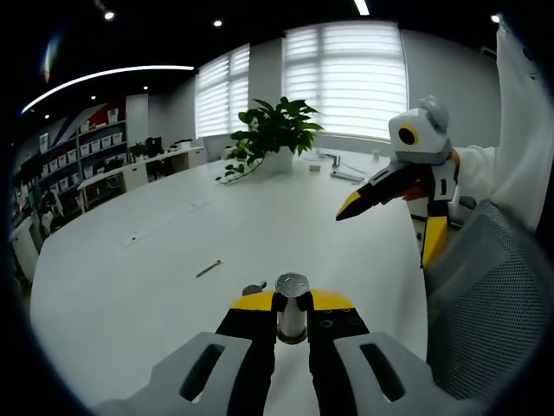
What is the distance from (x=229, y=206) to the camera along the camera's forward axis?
49.9cm

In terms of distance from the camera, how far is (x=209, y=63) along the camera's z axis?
2.730 meters

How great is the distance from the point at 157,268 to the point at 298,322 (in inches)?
11.23

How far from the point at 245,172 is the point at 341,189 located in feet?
1.439

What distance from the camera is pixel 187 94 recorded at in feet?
10.731

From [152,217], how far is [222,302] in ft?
1.298

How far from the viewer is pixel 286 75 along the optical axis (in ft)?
7.132

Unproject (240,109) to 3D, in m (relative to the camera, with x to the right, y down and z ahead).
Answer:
(-0.864, -1.800, 2.805)

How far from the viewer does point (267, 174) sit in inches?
32.18

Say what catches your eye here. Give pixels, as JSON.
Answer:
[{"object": "grey mesh chair", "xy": [493, 285]}]

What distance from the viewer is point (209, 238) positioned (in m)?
0.352

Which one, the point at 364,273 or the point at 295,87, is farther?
the point at 295,87

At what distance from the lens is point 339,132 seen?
2.181 metres

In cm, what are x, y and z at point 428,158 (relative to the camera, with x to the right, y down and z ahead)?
(16.3, -6.2, 16.1)

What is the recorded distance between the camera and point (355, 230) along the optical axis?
1.266 feet

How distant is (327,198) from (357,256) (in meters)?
0.279

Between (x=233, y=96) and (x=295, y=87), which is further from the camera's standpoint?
(x=233, y=96)

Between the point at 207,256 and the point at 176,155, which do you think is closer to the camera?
the point at 207,256
